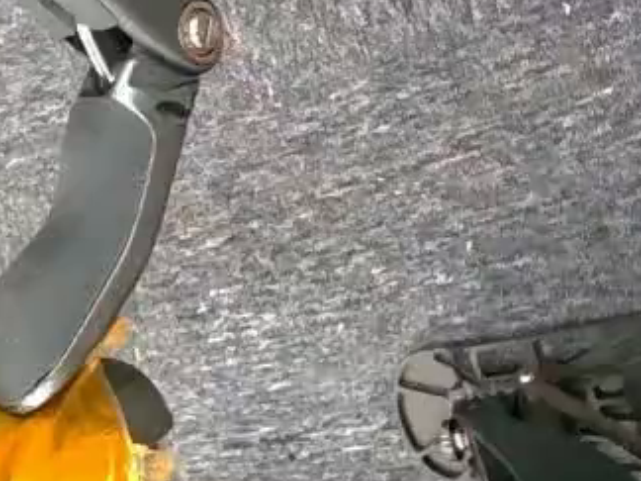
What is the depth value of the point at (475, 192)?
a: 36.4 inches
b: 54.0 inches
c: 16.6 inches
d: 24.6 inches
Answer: d
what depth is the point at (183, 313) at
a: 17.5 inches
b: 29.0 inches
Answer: b
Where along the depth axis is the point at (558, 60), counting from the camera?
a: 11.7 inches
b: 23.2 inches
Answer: b
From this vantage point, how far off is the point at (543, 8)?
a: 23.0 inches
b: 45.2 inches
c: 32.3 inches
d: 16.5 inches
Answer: a
